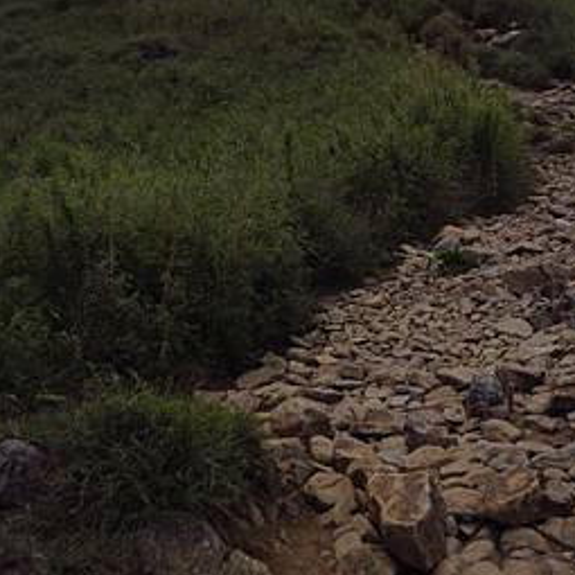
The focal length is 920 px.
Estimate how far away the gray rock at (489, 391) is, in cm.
389.6
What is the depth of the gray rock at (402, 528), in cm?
287.7
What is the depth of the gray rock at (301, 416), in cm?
375.4
